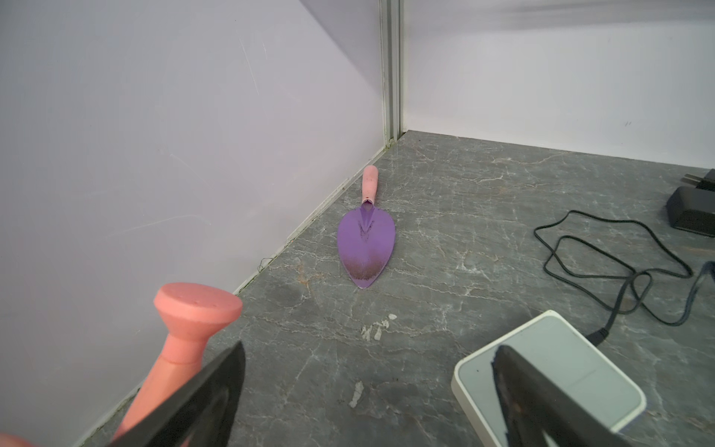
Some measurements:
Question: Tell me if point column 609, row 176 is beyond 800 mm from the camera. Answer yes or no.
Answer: No

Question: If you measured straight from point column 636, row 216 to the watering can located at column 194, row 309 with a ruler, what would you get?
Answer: 457 mm

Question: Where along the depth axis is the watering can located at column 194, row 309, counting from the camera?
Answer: 127 mm

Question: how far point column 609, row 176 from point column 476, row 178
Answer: 184 mm

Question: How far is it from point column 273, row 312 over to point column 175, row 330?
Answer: 137 mm

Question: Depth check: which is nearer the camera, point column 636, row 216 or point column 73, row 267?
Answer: Point column 73, row 267

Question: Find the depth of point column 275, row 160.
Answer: 344 mm

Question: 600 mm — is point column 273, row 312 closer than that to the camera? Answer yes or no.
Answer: Yes

